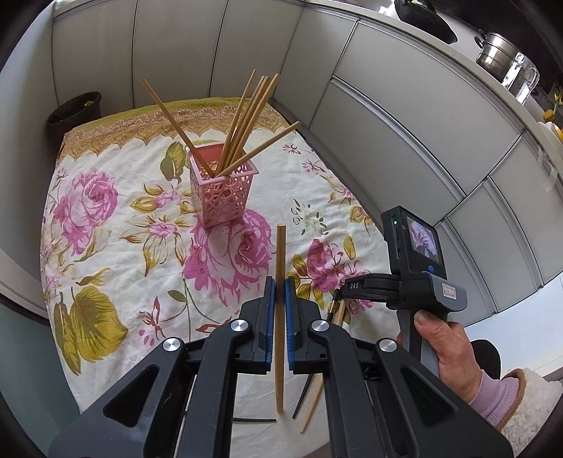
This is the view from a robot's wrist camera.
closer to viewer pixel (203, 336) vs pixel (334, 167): pixel (203, 336)
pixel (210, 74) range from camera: 0.834 m
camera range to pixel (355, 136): 0.803 m
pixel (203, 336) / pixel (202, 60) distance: 1.098 m
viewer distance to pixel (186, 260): 0.277 m
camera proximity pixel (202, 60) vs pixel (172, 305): pixel (172, 305)
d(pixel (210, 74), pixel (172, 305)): 1.078 m
